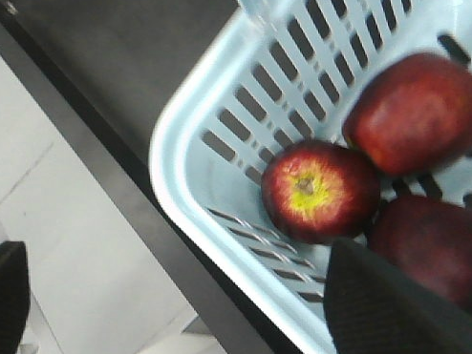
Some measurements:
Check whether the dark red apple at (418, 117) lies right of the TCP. Yes
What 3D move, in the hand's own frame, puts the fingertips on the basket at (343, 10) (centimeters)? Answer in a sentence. The gripper should go 11 cm right, 5 cm up and 21 cm forward.
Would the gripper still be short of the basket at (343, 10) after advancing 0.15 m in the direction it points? Yes
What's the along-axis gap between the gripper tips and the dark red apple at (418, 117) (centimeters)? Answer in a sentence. In the pointing direction, the distance still to close between the jaws and the dark red apple at (418, 117) is 16 cm.
